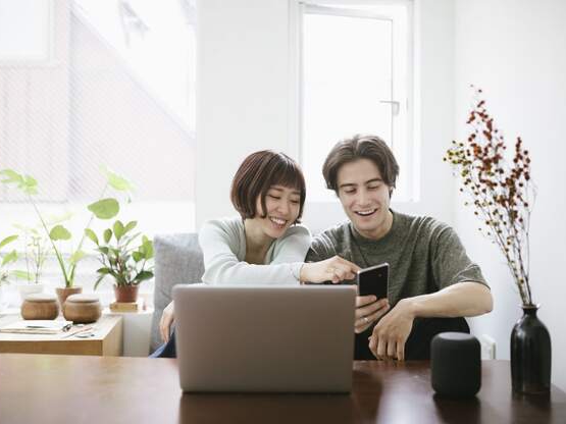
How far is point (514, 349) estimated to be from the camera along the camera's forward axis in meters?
1.30

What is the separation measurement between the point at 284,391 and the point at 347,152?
43.1 inches

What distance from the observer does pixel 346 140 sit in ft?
7.26

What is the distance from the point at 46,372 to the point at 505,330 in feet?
5.74

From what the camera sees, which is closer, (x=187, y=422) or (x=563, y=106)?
(x=187, y=422)

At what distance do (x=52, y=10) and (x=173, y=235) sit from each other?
4.97 feet

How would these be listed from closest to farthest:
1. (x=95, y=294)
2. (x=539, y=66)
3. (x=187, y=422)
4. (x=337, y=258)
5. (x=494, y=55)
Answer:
(x=187, y=422) < (x=337, y=258) < (x=539, y=66) < (x=494, y=55) < (x=95, y=294)

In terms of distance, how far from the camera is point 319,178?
335 cm

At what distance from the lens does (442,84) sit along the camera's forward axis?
3.18m

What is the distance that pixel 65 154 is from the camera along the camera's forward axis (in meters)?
3.43

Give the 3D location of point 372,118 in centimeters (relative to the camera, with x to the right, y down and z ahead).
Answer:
(47, -49, 342)

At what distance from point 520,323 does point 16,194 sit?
9.47 ft

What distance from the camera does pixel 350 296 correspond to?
3.94ft

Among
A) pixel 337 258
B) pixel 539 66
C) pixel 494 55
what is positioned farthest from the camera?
pixel 494 55

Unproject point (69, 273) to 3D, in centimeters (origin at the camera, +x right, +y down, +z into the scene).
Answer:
(-105, 30, 320)

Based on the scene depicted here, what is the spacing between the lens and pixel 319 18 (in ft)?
10.9

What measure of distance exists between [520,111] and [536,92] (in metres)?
0.15

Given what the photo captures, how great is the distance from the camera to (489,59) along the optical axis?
8.72ft

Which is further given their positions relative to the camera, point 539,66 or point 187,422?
point 539,66

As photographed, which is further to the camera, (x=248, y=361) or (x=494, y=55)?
(x=494, y=55)

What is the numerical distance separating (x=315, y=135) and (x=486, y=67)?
0.98 m

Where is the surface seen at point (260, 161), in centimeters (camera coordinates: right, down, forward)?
(-7, -17, 214)

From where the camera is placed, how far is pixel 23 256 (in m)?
3.41
